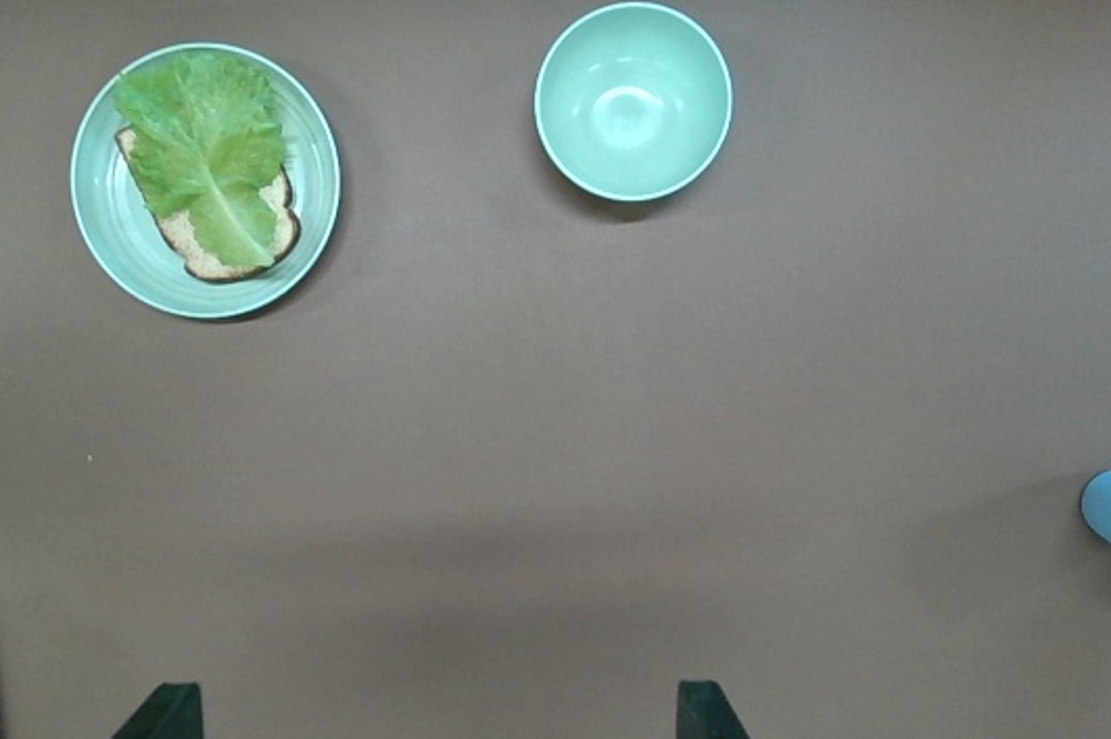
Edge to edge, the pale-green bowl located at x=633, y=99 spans 135 mm.
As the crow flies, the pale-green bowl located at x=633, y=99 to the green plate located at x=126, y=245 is 394 mm.
